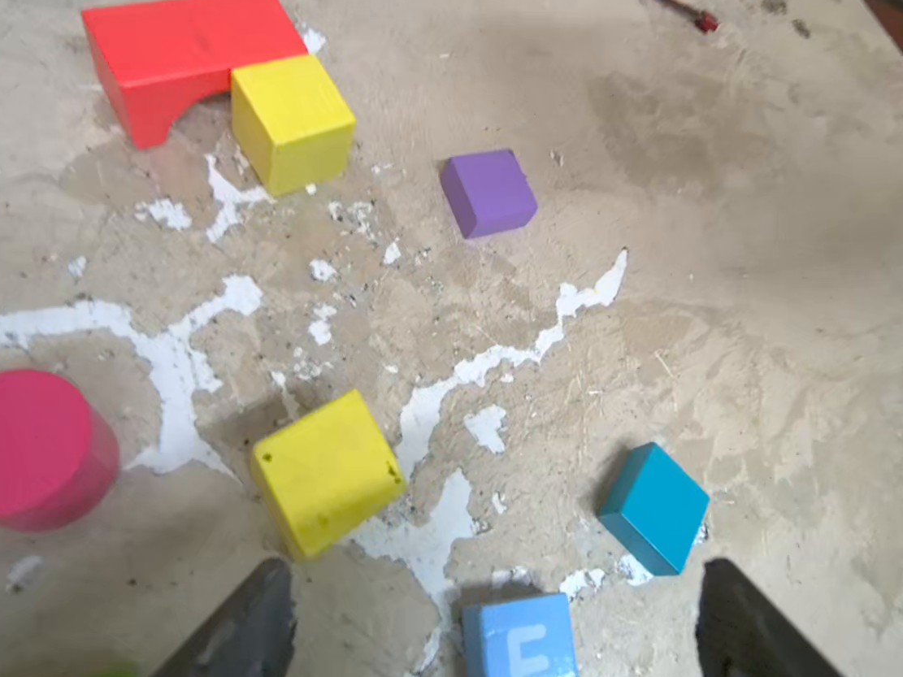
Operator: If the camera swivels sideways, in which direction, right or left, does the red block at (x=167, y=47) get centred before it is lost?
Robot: left
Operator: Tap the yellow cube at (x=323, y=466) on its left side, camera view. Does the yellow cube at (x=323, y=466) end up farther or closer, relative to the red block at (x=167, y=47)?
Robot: farther
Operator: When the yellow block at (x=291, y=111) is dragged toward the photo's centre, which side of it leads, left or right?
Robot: right
